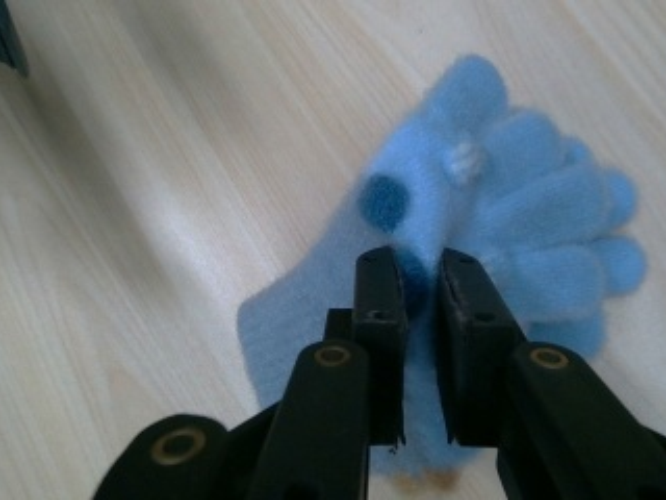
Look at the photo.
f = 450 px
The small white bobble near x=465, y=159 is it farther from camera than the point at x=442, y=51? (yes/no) no
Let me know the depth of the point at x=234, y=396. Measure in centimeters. 17.0cm
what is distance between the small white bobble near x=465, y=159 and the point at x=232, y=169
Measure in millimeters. 111mm
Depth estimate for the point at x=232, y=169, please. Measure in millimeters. 180mm
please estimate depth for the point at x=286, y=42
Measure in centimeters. 18.2cm
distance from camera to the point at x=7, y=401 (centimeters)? 18.4cm
